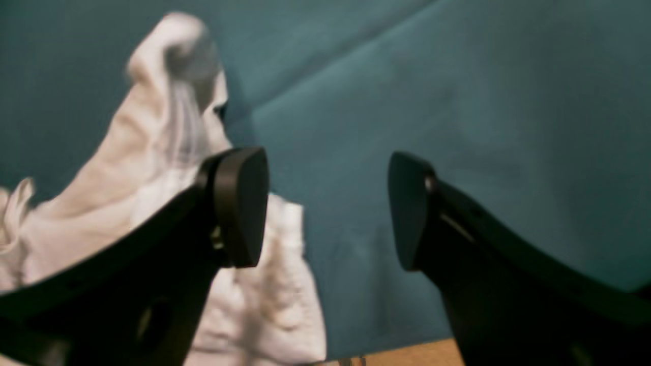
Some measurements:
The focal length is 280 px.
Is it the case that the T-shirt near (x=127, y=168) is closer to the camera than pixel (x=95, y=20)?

yes

